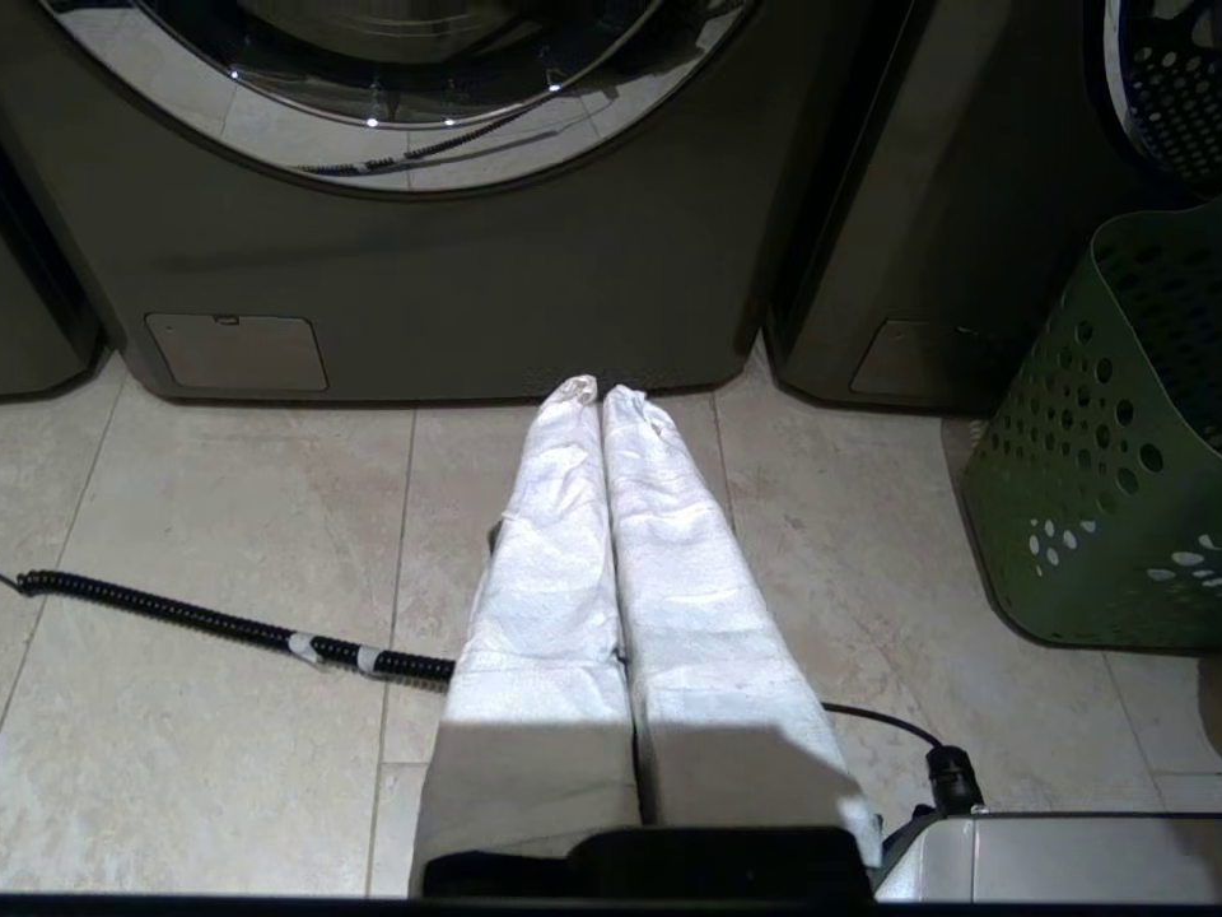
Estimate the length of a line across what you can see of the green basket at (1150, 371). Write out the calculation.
Physical span ≈ 37.1 cm
Edges: (1150, 213), (1150, 648)
Span in pixels = 648 - 213 = 435 px
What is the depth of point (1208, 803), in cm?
69.6
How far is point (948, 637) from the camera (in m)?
0.78
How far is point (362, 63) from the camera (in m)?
0.59
